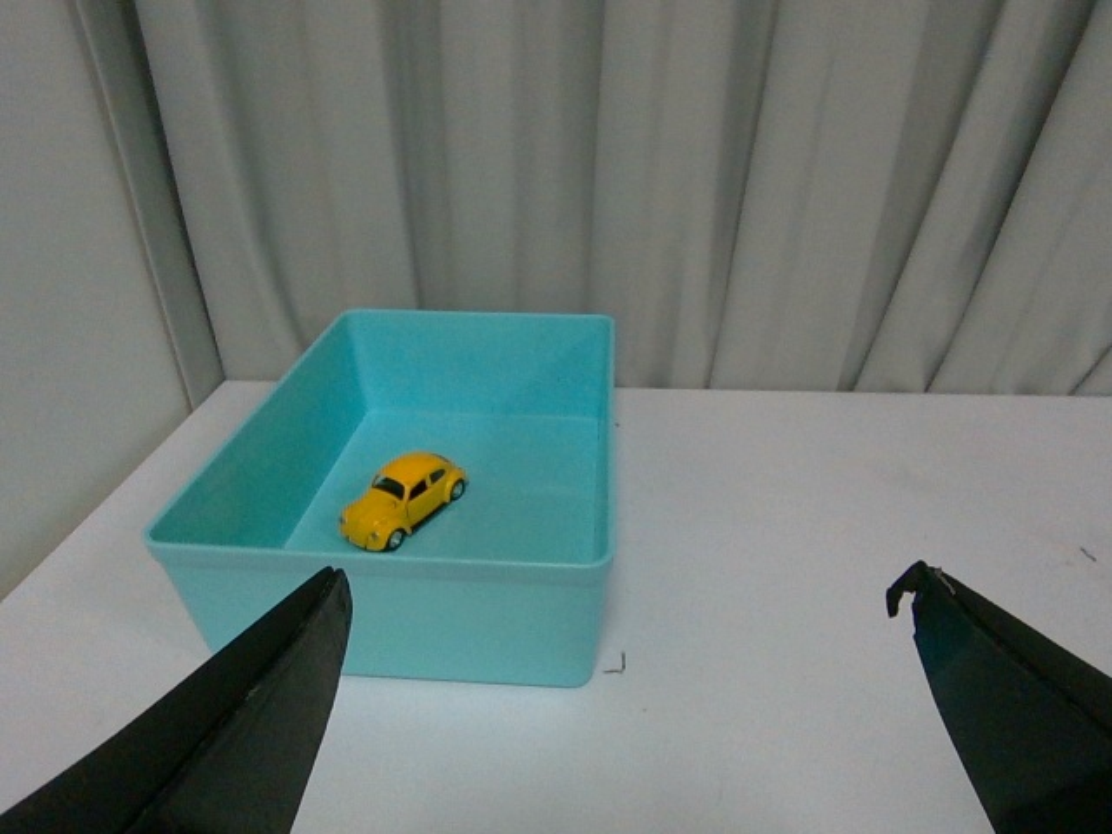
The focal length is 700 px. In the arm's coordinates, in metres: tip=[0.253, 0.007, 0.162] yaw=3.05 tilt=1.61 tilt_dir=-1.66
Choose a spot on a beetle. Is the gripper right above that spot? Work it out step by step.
Beetle: at (402, 497)
Where the gripper would land: below the image
Error right in the image ≈ -0.108 m
Error up in the image ≈ 0.313 m
Image right, in the arm's axes = (cos(yaw), sin(yaw)) = (cos(3.05), sin(3.05)) = (-0.996, 0.091)
Image up, in the arm's axes = (-sin(yaw), cos(yaw)) = (-0.091, -0.996)
Move = error right × image right + error up × image up = -0.108 × (-0.996, 0.091) + 0.313 × (-0.091, -0.996) = (0.079, -0.322) m
Target = tip + move = (0.253, 0.007) + (0.079, -0.322) = (0.332, -0.315) m
Distance to move = √(0.079² + (-0.322)²) = 0.332 m
Lined up (within 0.02 m)? 0.332 ≥ 0.02, so no
